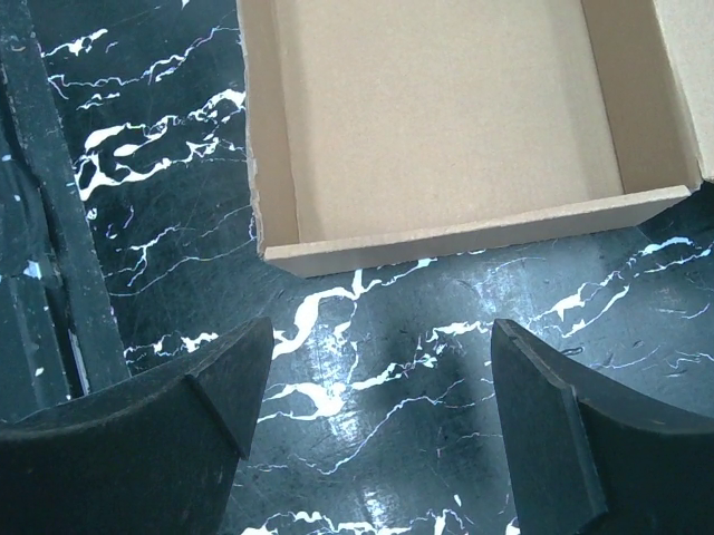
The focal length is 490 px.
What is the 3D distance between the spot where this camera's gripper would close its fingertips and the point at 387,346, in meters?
0.112

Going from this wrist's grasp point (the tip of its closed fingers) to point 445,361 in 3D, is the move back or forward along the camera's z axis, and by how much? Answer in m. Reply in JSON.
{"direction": "forward", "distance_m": 0.102}

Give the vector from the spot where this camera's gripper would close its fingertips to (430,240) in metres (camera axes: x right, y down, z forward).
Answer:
(0.026, -0.031, 0.062)

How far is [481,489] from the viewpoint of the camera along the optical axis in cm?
24.0

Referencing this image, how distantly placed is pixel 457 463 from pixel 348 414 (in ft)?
0.204

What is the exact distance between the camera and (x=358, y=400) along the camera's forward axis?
25.7 centimetres

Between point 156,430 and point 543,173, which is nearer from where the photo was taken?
point 156,430

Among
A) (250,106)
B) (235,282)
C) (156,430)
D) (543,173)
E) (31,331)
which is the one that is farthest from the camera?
(31,331)

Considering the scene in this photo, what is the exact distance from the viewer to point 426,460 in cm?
24.6

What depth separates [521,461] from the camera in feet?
0.361

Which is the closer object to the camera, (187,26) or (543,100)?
(543,100)

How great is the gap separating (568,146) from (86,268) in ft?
0.934

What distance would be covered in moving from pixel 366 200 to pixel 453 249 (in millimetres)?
58

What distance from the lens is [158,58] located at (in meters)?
0.307

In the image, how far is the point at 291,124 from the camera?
0.283m

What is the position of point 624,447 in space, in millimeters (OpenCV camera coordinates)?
(35, 24, 60)

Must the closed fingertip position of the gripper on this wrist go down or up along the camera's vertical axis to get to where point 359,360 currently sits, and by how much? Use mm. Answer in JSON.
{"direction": "down", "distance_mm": 31}

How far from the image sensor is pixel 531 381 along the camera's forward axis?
10.2 cm

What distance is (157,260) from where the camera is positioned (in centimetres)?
28.9

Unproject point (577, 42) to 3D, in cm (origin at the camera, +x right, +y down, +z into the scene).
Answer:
(12.4, -12.6, 26.0)

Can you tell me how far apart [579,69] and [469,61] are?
6.1 cm

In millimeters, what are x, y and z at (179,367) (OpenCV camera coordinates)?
(-37, 21, 104)

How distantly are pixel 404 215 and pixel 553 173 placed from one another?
84 millimetres

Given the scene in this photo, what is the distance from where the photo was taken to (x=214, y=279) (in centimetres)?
28.1

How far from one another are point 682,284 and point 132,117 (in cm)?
32.7

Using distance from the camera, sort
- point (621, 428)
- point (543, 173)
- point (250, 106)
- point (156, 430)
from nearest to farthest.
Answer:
1. point (621, 428)
2. point (156, 430)
3. point (250, 106)
4. point (543, 173)

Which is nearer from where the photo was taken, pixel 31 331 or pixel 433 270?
pixel 433 270
